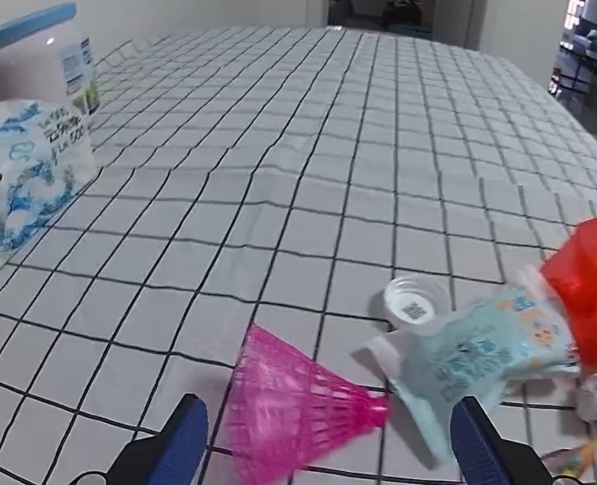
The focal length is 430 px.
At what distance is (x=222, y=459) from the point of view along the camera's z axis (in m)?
0.172

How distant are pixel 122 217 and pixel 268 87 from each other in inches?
12.24

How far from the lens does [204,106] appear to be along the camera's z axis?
1.624 feet

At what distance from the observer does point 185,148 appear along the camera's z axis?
0.402 metres

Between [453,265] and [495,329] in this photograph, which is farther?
[453,265]

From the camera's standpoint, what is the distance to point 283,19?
6.187ft

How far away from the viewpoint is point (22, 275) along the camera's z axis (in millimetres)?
266

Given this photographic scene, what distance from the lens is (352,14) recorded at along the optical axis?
469.1 cm

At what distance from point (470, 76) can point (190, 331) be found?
2.146 feet

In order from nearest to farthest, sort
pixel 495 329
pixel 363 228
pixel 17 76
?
pixel 495 329 < pixel 363 228 < pixel 17 76

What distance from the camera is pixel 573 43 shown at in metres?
4.531

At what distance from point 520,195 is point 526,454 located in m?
0.329

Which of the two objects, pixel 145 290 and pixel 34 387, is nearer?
pixel 34 387

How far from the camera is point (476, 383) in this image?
0.560 feet

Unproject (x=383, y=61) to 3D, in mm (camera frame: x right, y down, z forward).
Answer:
(142, -319, 683)

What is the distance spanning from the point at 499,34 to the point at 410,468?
2.174 metres

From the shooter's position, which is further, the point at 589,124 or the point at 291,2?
the point at 589,124

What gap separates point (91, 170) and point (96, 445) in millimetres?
261

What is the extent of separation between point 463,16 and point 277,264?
2360 mm

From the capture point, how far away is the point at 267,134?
423 millimetres

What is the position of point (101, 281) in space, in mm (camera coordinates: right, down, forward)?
(-132, 23, 260)

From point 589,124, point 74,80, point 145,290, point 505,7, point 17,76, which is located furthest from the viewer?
point 589,124

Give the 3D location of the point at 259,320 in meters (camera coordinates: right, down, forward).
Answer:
(-0.022, 0.044, 0.237)
